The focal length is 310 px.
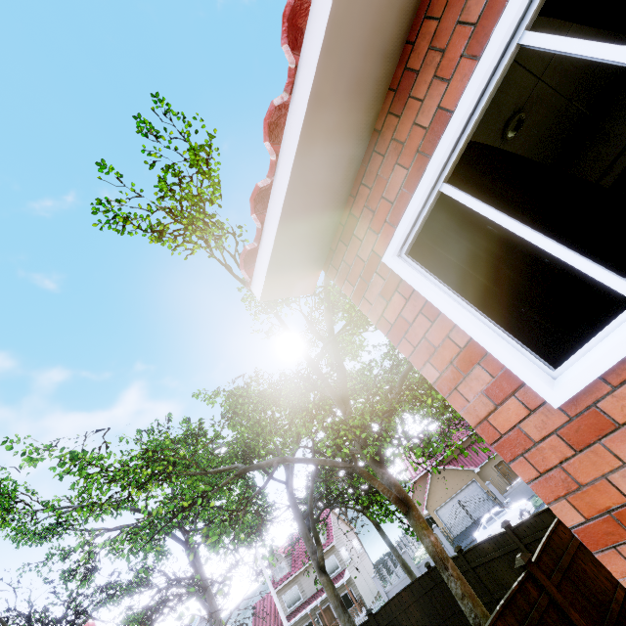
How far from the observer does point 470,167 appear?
6.47 feet

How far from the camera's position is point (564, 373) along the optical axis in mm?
1594

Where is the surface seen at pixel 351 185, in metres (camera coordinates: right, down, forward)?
(0.31, -1.04, 2.55)

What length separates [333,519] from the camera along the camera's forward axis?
3672cm

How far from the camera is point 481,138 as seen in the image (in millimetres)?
3193

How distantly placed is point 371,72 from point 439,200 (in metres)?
0.93

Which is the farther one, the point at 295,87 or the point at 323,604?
the point at 323,604

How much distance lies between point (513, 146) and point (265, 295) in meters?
3.31

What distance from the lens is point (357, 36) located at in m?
1.83

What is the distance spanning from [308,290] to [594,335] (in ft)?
7.13

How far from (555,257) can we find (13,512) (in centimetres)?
3364

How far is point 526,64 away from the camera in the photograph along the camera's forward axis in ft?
9.34

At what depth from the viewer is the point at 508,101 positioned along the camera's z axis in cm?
304

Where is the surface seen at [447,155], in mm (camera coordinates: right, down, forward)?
(810, -952, 1886)

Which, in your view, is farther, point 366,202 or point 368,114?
point 366,202

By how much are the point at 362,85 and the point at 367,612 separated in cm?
1877

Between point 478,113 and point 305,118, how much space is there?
1.01 meters

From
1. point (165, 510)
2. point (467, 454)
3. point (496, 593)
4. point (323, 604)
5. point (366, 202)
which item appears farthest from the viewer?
point (323, 604)

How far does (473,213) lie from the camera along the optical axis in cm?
200

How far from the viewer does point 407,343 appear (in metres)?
2.36

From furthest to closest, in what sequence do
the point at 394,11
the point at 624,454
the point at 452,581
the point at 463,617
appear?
the point at 463,617 > the point at 452,581 > the point at 394,11 > the point at 624,454

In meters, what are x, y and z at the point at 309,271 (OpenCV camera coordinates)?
(-0.03, -0.39, 2.97)
